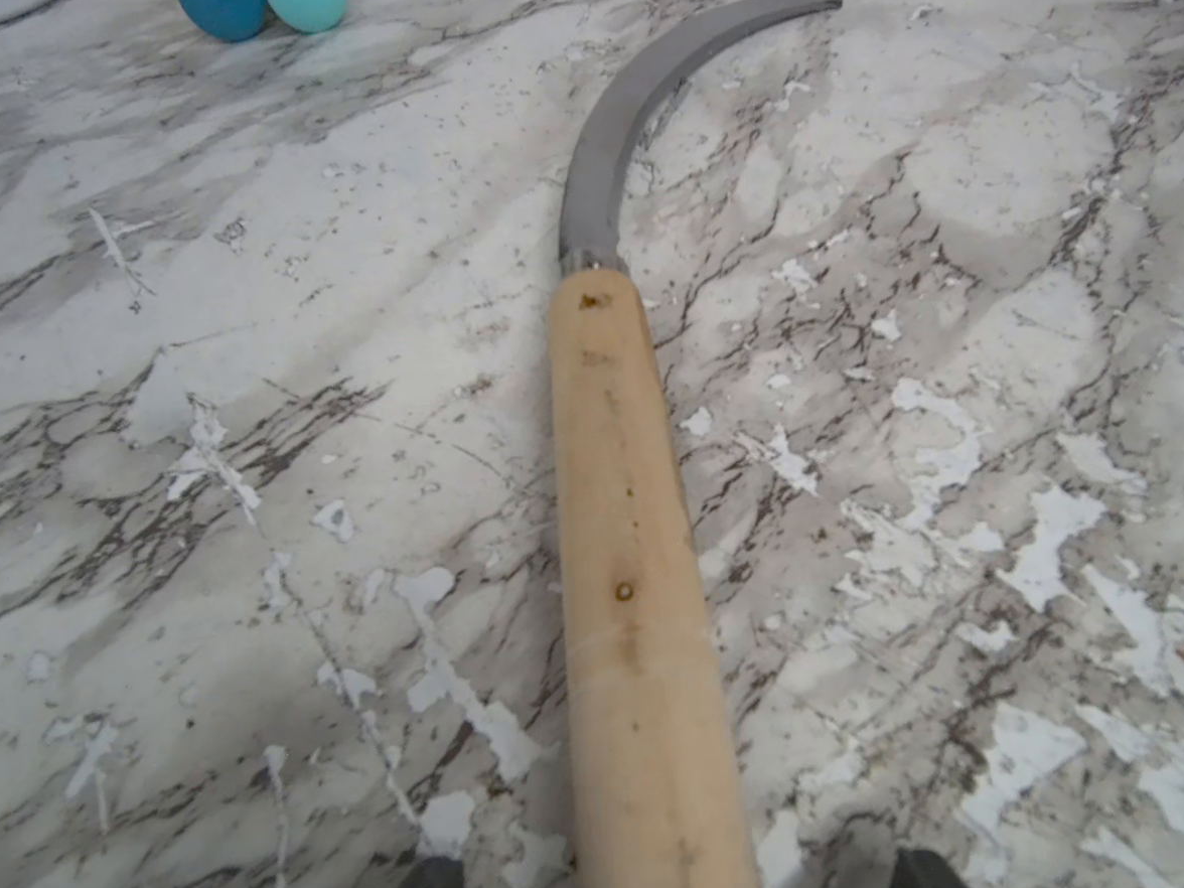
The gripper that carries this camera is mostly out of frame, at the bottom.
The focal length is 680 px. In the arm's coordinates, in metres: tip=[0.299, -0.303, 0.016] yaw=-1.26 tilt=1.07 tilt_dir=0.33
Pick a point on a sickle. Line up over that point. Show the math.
Sickle: at (631, 628)
Going straight down, the gripper lands at: (665, 883)
Offset right in the image ≈ -0.004 m
Offset up in the image ≈ 0.027 m
Image right, in the arm's axes = (cos(yaw), sin(yaw)) = (cos(-1.26), sin(-1.26)) = (0.306, -0.952)
Image up, in the arm's axes = (-sin(yaw), cos(yaw)) = (0.952, 0.306)
Move = offset right × image right + offset up × image up = -0.004 × (0.306, -0.952) + 0.027 × (0.952, 0.306) = (0.024, 0.012) m
Target = tip + move = (0.299, -0.303) + (0.024, 0.012) = (0.323, -0.291) m
Distance to move = √(0.024² + 0.012²) = 0.027 m
Lined up already (within 0.02 m)? 0.027 ≥ 0.02, so no
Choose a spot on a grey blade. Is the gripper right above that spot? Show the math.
Grey blade: at (705, 32)
Going straight down, the gripper lands at: (665, 883)
Offset right in the image ≈ 0.013 m
Offset up in the image ≈ 0.220 m
Image right, in the arm's axes = (cos(yaw), sin(yaw)) = (cos(-1.26), sin(-1.26)) = (0.306, -0.952)
Image up, in the arm's axes = (-sin(yaw), cos(yaw)) = (0.952, 0.306)
Move = offset right × image right + offset up × image up = 0.013 × (0.306, -0.952) + 0.220 × (0.952, 0.306) = (0.213, 0.055) m
Target = tip + move = (0.299, -0.303) + (0.213, 0.055) = (0.512, -0.248) m
Distance to move = √(0.213² + 0.055²) = 0.220 m
Lined up (within 0.02 m)? 0.220 ≥ 0.02, so no
